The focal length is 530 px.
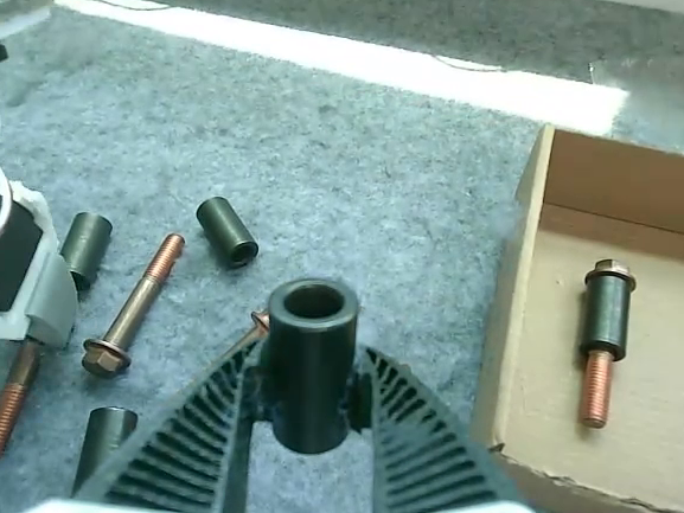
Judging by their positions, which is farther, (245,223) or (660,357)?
(245,223)

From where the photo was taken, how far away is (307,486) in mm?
205

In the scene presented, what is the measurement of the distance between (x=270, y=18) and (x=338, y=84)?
88 millimetres

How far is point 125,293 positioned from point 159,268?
0.02 m

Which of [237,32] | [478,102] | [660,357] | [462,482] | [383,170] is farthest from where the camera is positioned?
[237,32]

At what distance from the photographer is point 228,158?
0.990ft

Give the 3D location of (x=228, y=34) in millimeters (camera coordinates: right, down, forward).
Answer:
(-79, -153, 370)

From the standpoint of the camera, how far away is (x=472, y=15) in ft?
1.26

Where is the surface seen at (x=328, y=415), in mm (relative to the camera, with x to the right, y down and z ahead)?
(-3, 34, 115)

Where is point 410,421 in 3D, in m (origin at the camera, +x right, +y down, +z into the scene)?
(0.013, 0.030, 0.099)

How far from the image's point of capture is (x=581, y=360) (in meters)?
0.23

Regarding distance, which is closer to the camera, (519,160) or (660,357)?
(660,357)

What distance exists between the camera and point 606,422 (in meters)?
0.22

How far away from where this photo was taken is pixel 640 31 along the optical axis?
0.37 m

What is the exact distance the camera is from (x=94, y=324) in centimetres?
24.3

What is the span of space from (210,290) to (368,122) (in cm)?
14.1

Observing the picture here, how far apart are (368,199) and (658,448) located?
170mm

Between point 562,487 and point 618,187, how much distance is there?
156mm

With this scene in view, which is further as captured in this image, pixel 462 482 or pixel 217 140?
pixel 217 140

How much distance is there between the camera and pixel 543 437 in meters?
0.21

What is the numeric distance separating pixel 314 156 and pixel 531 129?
0.13 meters

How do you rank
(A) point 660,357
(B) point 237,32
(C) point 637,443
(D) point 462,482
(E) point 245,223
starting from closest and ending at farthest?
(D) point 462,482
(C) point 637,443
(A) point 660,357
(E) point 245,223
(B) point 237,32

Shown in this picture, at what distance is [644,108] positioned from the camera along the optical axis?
32.7cm
